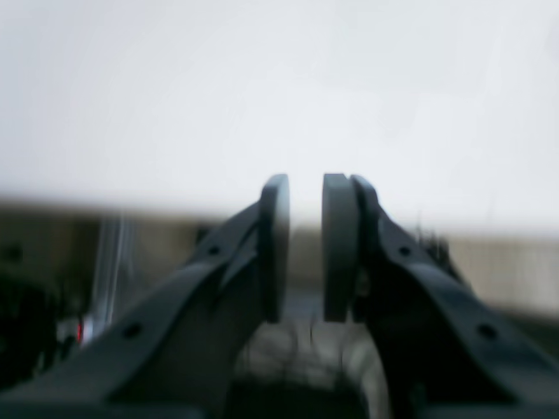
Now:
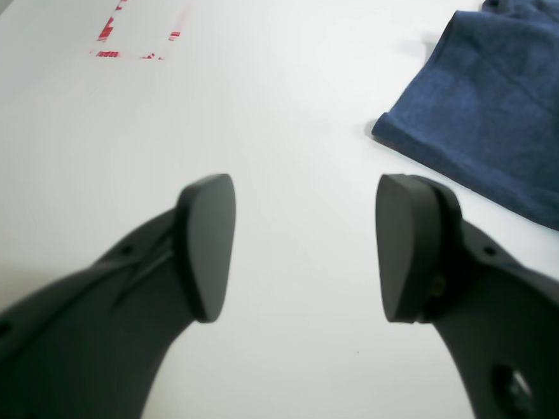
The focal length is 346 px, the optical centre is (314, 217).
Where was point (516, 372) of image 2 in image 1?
on the gripper
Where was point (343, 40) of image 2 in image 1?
out of view
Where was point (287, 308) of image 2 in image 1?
[285, 15]
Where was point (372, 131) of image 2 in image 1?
out of view
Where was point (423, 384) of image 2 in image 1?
[422, 75]
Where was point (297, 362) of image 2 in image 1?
[296, 62]
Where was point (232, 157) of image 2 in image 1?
out of view
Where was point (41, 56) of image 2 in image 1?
out of view
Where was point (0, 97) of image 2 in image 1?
out of view
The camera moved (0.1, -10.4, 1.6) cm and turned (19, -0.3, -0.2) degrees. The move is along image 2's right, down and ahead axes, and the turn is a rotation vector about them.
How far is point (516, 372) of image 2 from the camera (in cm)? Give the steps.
In image 1: it moves with the camera, so can't triangulate
Estimated depth: about 6.7 cm
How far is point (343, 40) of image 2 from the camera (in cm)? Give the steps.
In image 1: out of view, so can't triangulate
Estimated depth: about 34.2 cm
